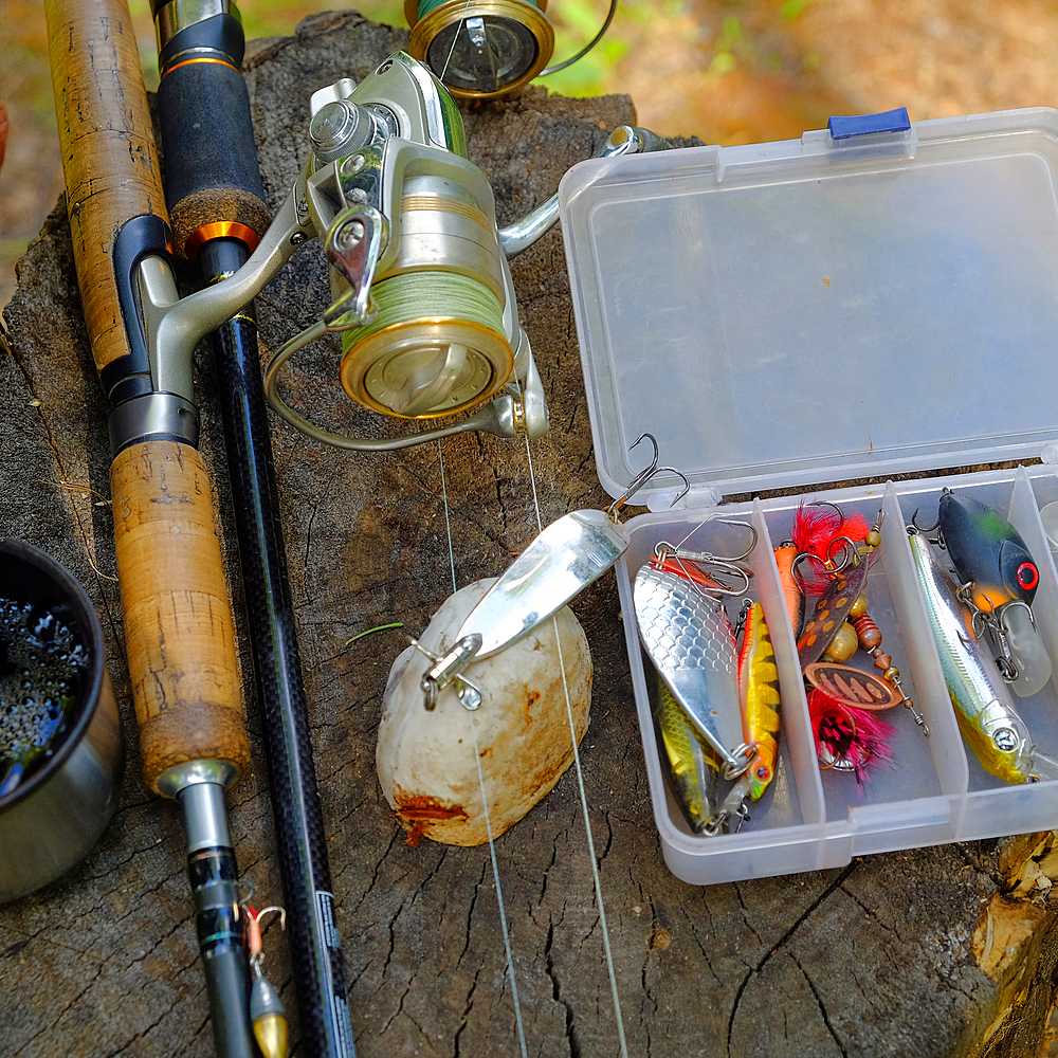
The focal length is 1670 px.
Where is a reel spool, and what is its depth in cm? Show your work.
Pixel: (434, 310)
Opposite edges: (413, 418), (457, 183)
Size in pixels = √((457 - 413)² + (418 - 183)²) = 239 px
True size ≈ 6.2 cm
Depth = focal length × true size / size in pixels = 1670 × 6.2 / 239 = 43.3 cm
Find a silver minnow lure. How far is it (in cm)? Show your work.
Pixel: (973, 677)
Opposite edges: (912, 533), (1018, 781)
Size in pixels = √((1018 - 912)² + (781 - 533)²) = 270 px
True size ≈ 7.3 cm
Depth = focal length × true size / size in pixels = 1670 × 7.3 / 270 = 45.2 cm
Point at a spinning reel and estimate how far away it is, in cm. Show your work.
Pixel: (395, 263)
Opposite edges: (382, 445), (407, 56)
Size in pixels = √((407 - 382)² + (445 - 56)²) = 390 px
True size ≈ 10.2 cm
Depth = focal length × true size / size in pixels = 1670 × 10.2 / 390 = 43.7 cm
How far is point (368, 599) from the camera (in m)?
0.474
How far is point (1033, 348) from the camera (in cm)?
50.7
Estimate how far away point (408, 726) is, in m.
0.438
